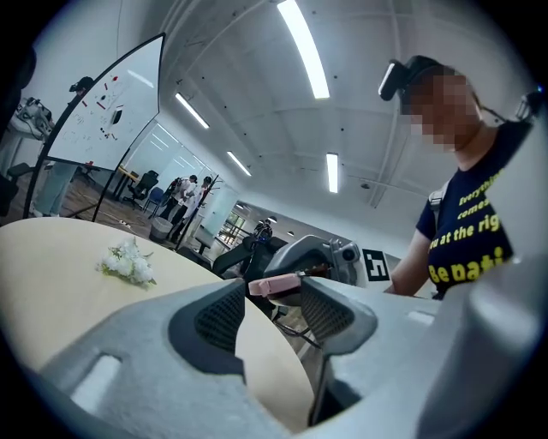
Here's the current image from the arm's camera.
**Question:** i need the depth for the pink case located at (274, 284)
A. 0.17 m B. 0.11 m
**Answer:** B

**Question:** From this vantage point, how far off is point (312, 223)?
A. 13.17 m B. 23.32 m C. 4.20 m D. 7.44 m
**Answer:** C

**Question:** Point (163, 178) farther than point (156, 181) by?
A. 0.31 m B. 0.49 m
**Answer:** B

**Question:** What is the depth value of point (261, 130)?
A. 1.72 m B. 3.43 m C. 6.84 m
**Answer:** B

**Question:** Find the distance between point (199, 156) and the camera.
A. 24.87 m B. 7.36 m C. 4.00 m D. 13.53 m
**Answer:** C

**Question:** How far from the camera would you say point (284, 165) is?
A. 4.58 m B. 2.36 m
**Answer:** A

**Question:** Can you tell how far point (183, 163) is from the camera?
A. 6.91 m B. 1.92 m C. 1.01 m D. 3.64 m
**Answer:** D

